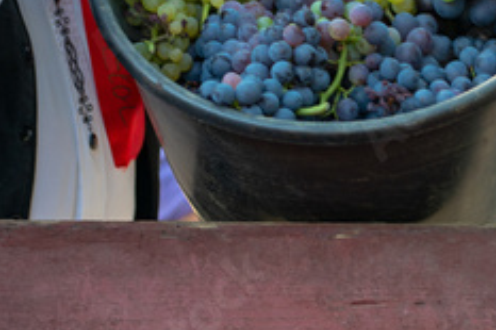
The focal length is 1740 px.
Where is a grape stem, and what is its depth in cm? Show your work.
Position in the image: (328, 90)
Endpoints: (311, 116), (348, 41)
Apparent span = sqrt((348 - 311)**2 + (116 - 41)**2) = 84 px
Physical span ~ 5.4 cm
Depth = focal length * physical span / apparent span = 1740 * 5.4 / 84 = 111.9 cm
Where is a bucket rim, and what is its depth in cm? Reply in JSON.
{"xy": [341, 128], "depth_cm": 107.6}
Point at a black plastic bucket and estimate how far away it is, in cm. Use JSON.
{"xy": [382, 152], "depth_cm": 110.0}
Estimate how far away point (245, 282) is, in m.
1.17
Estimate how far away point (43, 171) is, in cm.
130.9
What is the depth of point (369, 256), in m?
1.17
